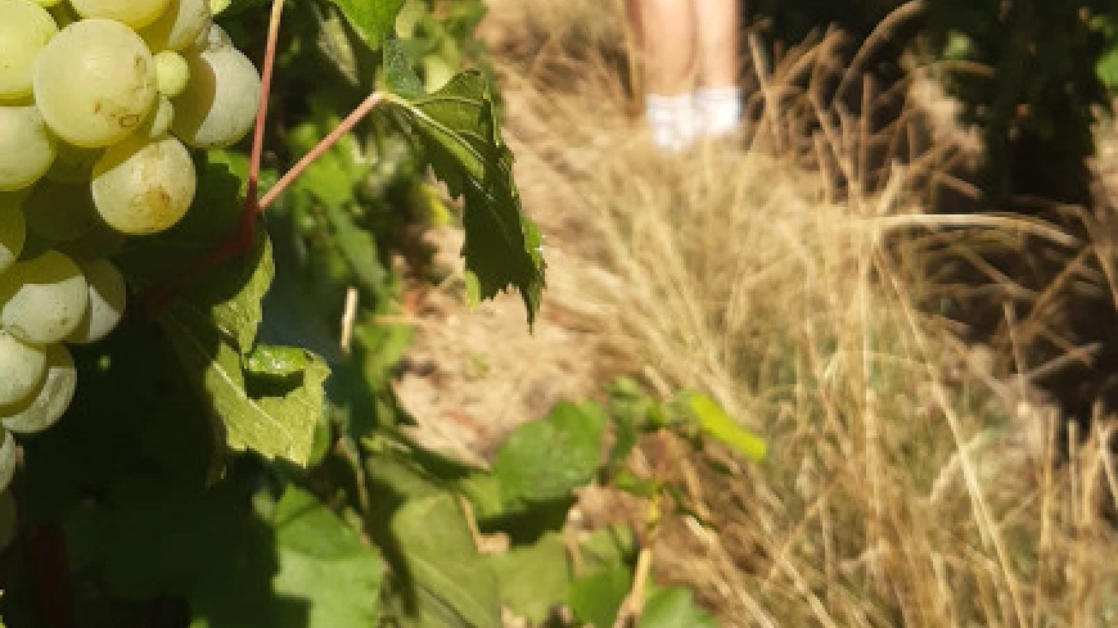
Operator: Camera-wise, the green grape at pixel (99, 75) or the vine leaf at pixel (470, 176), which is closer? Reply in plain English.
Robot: Between the green grape at pixel (99, 75) and the vine leaf at pixel (470, 176), the one more in the foreground is the green grape.
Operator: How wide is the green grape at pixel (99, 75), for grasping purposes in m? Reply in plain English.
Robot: The true width of the green grape at pixel (99, 75) is 0.015 metres.
